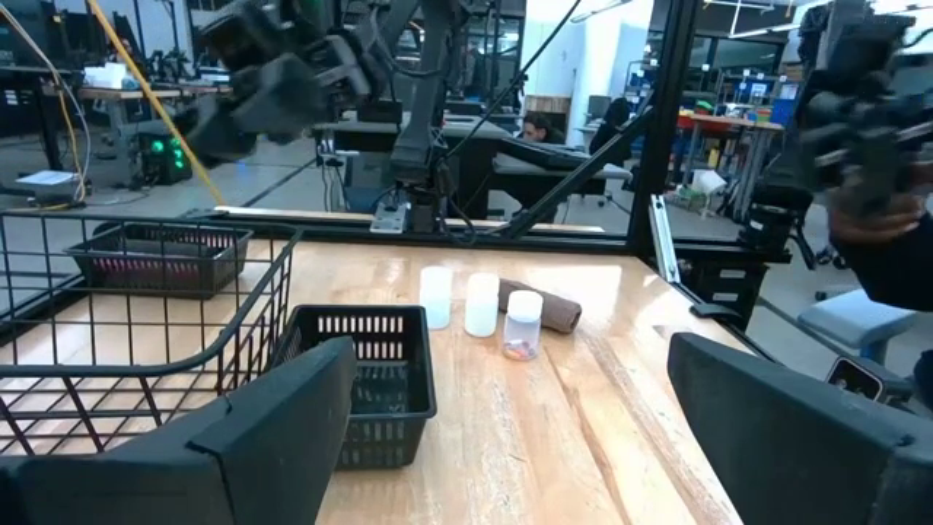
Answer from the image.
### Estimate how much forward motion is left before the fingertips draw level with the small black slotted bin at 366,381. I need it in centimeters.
Still 25.0 centimeters.

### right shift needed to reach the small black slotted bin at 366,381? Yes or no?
no

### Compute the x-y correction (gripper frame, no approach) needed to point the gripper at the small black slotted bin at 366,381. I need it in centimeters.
Shift 10.0 centimeters left and 17.4 centimeters down.

